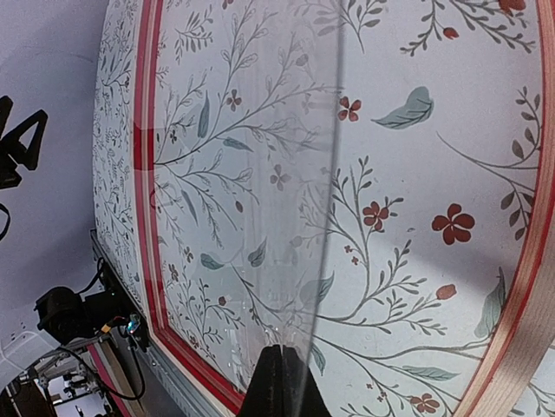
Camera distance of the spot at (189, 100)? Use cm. Approx. 21.6 cm.
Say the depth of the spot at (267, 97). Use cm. Approx. 16.0 cm.
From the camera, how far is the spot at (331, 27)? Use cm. Approx. 12.4 cm.
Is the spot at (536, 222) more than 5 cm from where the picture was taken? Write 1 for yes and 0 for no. 1
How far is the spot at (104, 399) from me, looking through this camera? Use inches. Approx. 103.8 in.
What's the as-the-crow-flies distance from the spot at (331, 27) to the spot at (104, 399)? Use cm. Approx. 410.5 cm.
